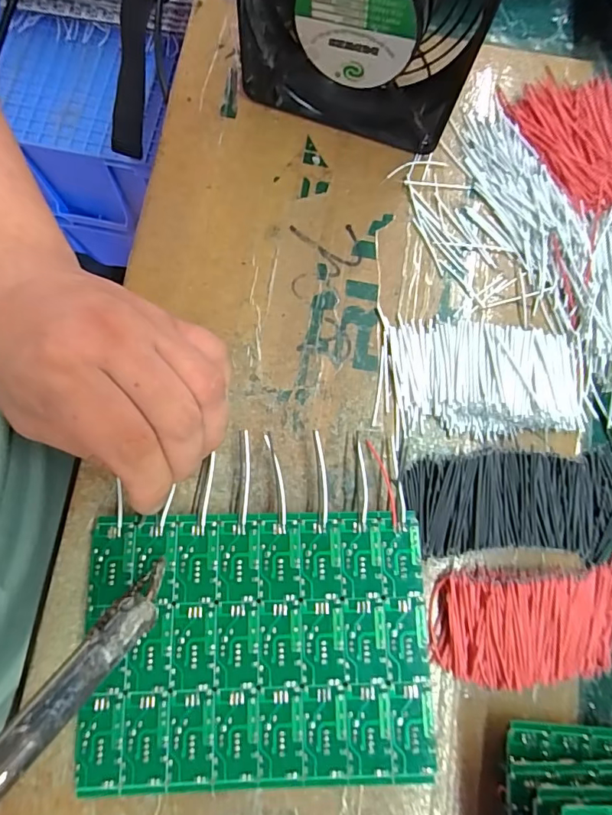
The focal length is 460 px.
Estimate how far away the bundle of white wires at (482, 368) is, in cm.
24.6
